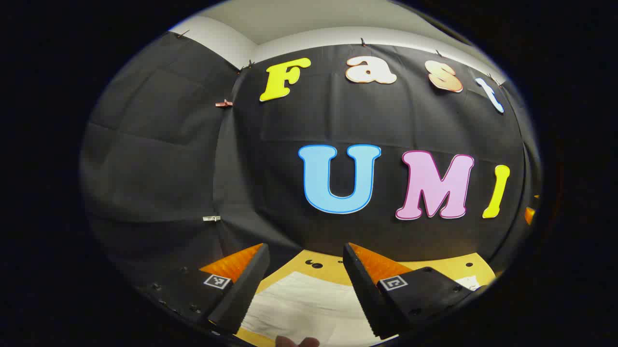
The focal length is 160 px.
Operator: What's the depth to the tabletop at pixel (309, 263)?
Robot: 0.657 meters
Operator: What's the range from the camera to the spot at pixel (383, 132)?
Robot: 0.481 meters
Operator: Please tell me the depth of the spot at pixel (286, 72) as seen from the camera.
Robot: 0.590 meters
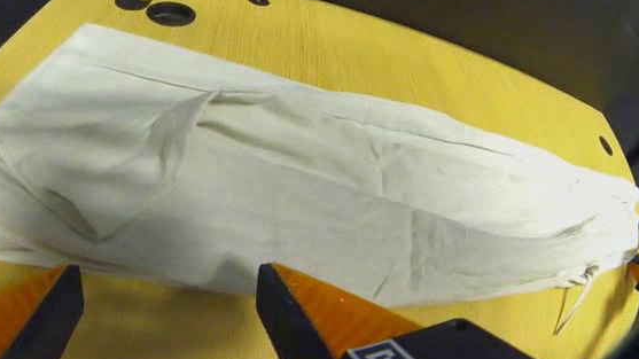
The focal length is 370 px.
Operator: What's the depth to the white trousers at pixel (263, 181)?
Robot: 0.233 meters
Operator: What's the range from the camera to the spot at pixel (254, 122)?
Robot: 0.255 meters
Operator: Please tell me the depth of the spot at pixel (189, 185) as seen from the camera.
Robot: 0.207 meters
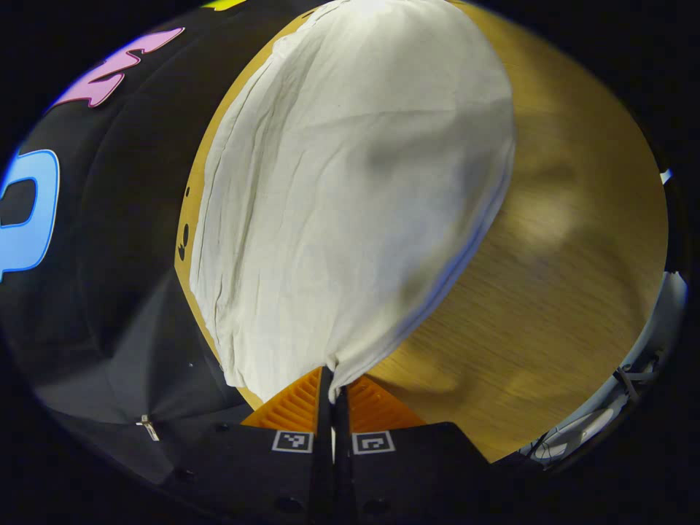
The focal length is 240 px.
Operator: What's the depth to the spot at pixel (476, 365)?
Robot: 0.090 meters
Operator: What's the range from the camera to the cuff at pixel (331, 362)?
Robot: 0.129 meters
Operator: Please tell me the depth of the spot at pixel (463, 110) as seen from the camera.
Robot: 0.084 meters
